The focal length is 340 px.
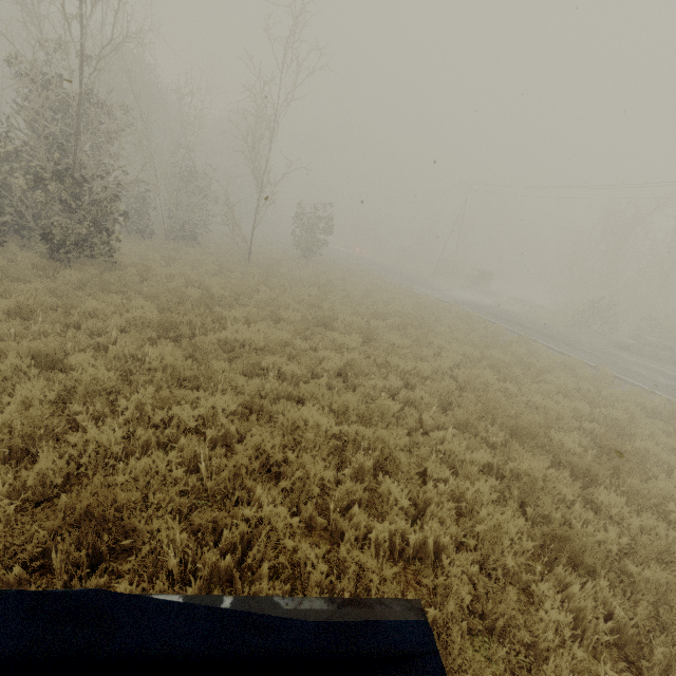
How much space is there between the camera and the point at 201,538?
3.34 m

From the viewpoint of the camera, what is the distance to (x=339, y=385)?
286 inches

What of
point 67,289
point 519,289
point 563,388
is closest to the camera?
point 67,289

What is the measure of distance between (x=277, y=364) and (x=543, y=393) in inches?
273

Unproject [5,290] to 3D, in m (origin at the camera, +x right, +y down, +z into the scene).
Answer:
(-7.41, -1.05, 7.54)

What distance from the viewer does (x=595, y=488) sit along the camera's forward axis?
5816 millimetres

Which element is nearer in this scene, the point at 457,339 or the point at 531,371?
the point at 531,371

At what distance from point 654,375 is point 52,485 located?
19.8 m

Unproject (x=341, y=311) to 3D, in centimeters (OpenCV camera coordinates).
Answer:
(14, -105, 1313)

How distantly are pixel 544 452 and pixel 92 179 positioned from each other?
15.2 metres

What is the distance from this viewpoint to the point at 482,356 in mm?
11922

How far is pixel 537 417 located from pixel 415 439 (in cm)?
332

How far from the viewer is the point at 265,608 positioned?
1681 millimetres

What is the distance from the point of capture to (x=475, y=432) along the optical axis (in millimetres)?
6586

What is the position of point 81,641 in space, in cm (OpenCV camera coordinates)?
(-106, 126, 140)

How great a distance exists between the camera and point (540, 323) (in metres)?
22.3

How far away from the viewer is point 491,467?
18.8ft

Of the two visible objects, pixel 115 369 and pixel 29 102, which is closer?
pixel 115 369

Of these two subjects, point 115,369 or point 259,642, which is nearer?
point 259,642

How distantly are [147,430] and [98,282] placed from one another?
699cm

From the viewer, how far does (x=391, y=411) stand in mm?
6465

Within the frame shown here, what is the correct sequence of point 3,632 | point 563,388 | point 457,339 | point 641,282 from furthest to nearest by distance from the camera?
point 641,282, point 457,339, point 563,388, point 3,632
